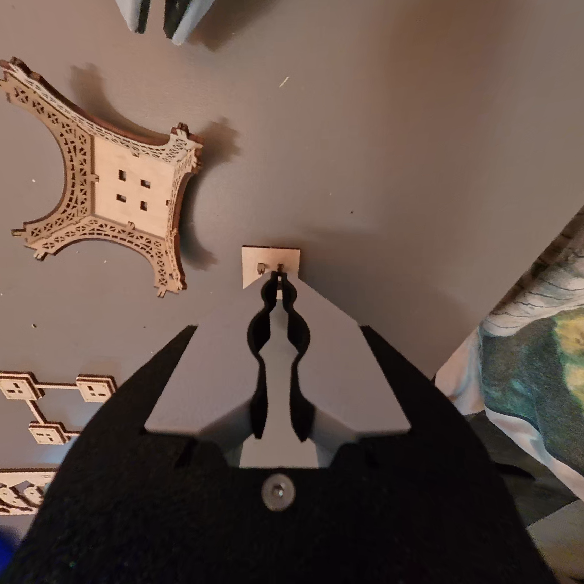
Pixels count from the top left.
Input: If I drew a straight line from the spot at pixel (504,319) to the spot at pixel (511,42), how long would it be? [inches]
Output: 6.2
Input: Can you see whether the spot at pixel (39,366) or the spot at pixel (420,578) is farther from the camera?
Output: spot at pixel (39,366)
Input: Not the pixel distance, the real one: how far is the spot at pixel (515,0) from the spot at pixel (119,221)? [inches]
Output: 7.4
